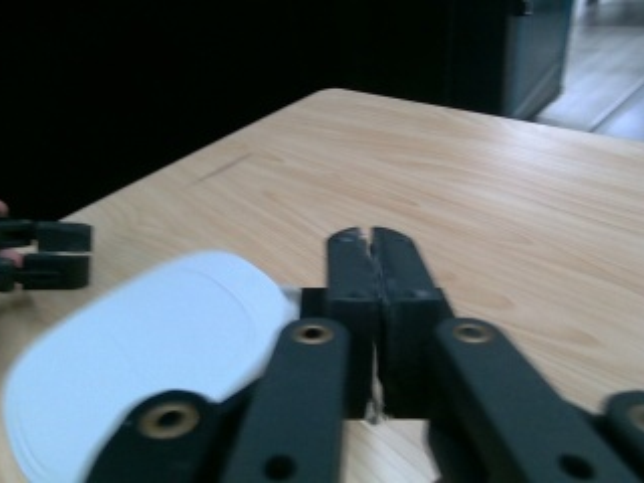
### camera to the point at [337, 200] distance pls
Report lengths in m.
Approximately 0.400 m.

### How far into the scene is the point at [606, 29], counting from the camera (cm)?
Approximately 238.9 cm.

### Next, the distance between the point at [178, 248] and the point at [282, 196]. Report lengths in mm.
Approximately 108 mm.

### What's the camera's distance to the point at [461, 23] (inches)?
Approximately 47.2 in.

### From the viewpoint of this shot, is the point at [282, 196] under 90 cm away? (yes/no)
Yes.

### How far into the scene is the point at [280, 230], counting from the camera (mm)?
Approximately 377 mm.

